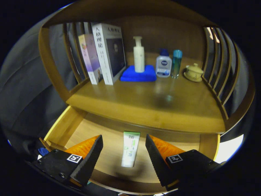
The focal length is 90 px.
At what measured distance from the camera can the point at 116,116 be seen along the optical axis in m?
0.212

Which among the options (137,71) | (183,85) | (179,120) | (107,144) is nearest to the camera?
(179,120)

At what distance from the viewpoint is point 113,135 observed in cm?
26.3

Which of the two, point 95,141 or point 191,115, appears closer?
point 95,141

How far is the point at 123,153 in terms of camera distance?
0.206 metres

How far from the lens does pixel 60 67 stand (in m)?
0.569

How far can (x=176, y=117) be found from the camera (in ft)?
0.624

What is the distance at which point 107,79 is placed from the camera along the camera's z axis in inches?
12.39

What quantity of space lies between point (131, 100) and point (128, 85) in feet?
0.298

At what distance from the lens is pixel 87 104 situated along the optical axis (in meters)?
0.251

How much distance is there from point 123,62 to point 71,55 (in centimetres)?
23.8

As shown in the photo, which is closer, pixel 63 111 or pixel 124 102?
pixel 124 102

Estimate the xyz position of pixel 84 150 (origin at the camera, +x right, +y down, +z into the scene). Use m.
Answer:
(-0.055, 0.072, 0.079)

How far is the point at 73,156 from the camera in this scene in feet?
0.180

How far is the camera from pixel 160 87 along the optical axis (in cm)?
28.9

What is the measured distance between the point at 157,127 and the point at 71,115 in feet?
0.953

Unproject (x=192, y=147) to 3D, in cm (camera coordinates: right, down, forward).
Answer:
(20.9, 18.2, 19.1)

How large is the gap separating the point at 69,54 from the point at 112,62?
17.4 centimetres

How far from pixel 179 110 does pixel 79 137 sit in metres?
0.344

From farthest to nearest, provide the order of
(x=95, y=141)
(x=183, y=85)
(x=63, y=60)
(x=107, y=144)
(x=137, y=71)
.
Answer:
(x=63, y=60)
(x=137, y=71)
(x=183, y=85)
(x=107, y=144)
(x=95, y=141)

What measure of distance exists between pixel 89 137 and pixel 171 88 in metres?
0.350

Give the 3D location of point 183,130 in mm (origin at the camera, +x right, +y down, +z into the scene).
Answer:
(120, 80, 161)

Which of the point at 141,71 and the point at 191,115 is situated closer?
the point at 191,115
